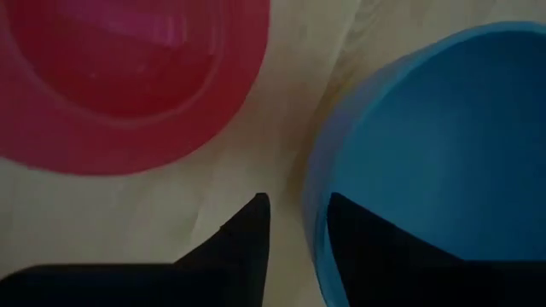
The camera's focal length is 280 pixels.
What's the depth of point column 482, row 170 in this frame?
Around 0.157 meters.

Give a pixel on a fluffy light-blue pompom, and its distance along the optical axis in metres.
Not in the image.

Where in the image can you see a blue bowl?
column 444, row 146

